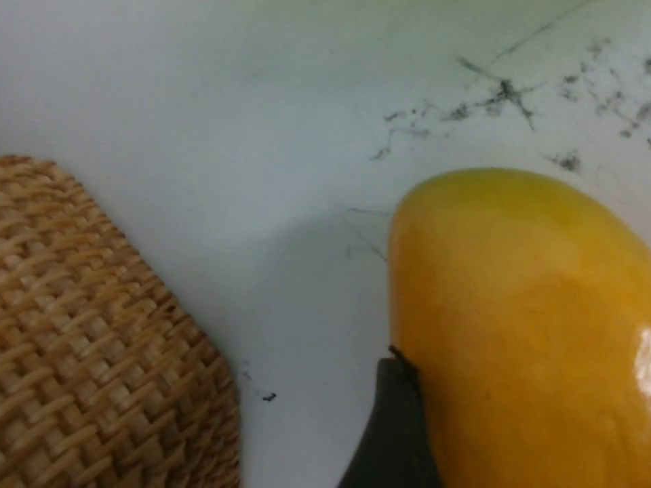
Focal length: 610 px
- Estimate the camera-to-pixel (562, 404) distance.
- around 94 mm
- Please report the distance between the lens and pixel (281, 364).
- around 159 mm
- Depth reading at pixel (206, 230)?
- around 164 mm
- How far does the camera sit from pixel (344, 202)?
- around 147 mm
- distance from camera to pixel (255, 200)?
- around 157 mm
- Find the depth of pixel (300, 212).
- around 152 mm
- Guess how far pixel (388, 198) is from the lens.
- around 142 mm
